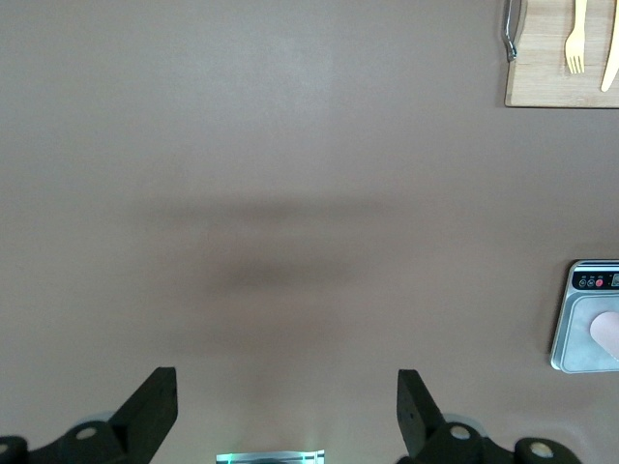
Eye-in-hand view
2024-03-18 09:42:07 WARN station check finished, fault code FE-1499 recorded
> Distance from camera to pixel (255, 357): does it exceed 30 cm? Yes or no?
yes
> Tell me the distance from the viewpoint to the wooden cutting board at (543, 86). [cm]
52.6
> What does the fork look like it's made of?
It seems to be made of light-coloured wood.
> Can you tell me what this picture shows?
A robot gripper's two dark fingers are over a mostly bare, grey-beige surface, with a wooden board carrying a fork and another utensil at the top right and a silver scale-like device at the right edge.
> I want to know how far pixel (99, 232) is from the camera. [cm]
53.5
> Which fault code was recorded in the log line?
The recorded fault code was FE-1499.
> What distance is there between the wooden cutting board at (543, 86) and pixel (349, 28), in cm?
28.7
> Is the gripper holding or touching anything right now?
Nothing that can be seen
